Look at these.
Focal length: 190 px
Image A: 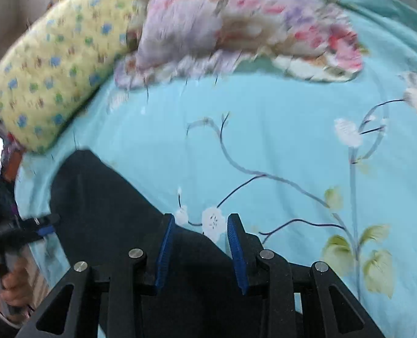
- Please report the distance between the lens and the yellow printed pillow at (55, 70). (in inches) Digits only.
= 11.3
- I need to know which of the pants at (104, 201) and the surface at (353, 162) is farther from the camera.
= pants at (104, 201)
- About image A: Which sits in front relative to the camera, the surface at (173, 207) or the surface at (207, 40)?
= surface at (173, 207)
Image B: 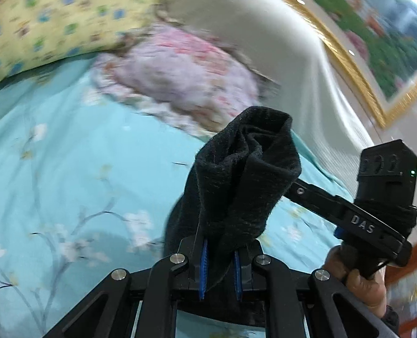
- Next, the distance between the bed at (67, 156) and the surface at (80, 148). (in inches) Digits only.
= 1.1
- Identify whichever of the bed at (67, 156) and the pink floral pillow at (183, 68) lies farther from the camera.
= pink floral pillow
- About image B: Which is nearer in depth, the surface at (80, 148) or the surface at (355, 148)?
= surface at (80, 148)
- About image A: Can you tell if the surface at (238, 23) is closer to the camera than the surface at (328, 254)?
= Nope.
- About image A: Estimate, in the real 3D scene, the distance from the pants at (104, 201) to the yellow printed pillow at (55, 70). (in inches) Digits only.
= 14.8
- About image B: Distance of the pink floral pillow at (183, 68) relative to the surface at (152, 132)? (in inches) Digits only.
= 7.1
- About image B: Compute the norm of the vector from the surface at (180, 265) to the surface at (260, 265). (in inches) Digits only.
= 1.3
